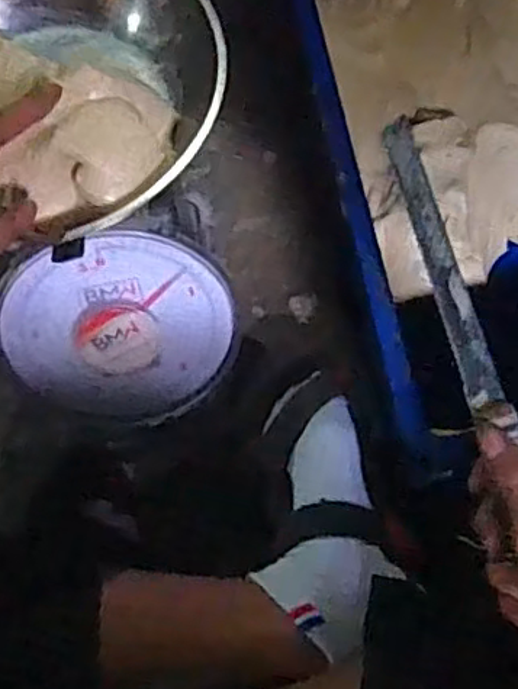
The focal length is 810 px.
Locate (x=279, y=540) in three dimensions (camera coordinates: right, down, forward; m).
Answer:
(0.016, 0.146, 0.618)

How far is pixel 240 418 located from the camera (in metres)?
0.69

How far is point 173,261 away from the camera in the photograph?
62.6cm

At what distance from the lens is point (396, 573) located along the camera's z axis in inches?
23.14

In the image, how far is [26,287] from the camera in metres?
0.62

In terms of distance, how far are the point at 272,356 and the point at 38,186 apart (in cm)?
28.4

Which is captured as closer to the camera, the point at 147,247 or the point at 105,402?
the point at 147,247

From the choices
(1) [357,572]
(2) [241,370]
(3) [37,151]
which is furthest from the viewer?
(2) [241,370]

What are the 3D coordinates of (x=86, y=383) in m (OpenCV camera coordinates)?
(-0.140, 0.031, 0.678)

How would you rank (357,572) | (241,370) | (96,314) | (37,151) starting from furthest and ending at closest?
1. (241,370)
2. (96,314)
3. (357,572)
4. (37,151)

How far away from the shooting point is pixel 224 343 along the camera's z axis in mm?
675

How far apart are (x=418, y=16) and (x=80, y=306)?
16.33 inches

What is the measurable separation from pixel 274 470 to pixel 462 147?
319mm

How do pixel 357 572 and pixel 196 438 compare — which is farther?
pixel 196 438

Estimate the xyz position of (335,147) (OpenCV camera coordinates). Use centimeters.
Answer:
(5.7, -14.7, 59.4)

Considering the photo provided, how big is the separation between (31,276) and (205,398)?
17.8 cm

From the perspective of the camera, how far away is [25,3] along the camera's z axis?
56.5cm

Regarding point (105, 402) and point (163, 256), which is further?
point (105, 402)

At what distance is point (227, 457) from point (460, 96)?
38.1 cm

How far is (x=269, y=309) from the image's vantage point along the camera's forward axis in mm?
756

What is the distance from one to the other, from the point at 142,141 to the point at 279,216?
32.8 centimetres

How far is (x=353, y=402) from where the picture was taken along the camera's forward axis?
64.9 cm

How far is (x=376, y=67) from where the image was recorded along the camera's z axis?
2.364 feet
